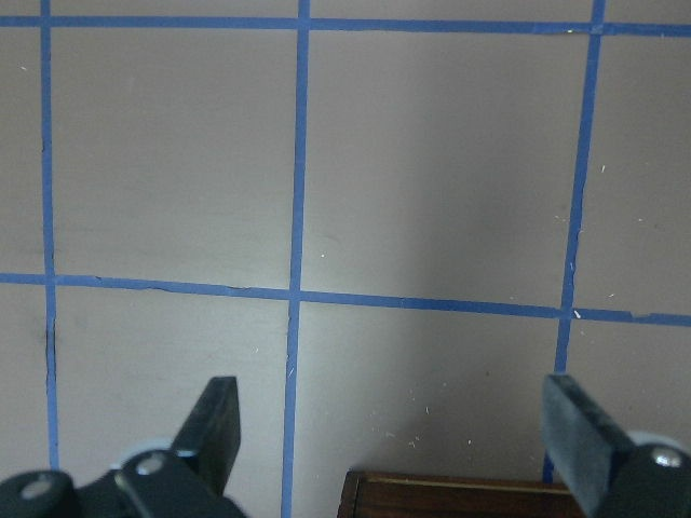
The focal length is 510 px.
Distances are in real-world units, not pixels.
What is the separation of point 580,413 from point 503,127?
350mm

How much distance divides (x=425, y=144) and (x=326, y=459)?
30.1 cm

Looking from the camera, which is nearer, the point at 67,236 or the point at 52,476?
the point at 52,476

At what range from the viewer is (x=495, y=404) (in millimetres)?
450

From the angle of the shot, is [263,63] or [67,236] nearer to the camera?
[263,63]

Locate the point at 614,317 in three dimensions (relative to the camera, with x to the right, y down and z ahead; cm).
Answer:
(22.4, 5.2, 43.3)

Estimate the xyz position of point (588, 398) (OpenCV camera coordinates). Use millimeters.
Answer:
(58, 35, 125)

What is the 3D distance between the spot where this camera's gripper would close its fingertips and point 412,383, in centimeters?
30.9

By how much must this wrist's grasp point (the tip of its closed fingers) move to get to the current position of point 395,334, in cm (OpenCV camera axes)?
(2.6, 3.0, 29.4)

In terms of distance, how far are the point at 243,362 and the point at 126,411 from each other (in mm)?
128

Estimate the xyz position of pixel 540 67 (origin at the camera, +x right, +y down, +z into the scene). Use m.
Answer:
(0.155, -0.158, 0.418)

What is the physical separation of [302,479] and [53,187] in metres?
0.361

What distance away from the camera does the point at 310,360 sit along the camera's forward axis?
46.3cm

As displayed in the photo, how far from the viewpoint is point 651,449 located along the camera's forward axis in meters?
0.099

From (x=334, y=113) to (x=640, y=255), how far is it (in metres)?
0.287

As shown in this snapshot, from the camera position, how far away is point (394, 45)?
428 mm

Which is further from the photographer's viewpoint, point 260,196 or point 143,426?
point 143,426

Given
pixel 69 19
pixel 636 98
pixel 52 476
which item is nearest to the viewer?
pixel 52 476

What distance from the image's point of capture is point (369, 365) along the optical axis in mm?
458

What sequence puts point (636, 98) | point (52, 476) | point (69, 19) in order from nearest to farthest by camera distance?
point (52, 476) < point (636, 98) < point (69, 19)

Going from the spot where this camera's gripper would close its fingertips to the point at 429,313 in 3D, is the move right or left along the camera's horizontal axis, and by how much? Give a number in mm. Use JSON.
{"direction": "right", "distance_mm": 55}

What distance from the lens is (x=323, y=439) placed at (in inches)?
18.48

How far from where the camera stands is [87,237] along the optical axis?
0.472 m

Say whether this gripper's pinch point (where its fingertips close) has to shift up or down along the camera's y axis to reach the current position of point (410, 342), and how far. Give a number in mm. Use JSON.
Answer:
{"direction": "down", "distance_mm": 37}

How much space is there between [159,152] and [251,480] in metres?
0.319

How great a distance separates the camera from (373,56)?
1.412 feet

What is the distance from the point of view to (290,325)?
462mm
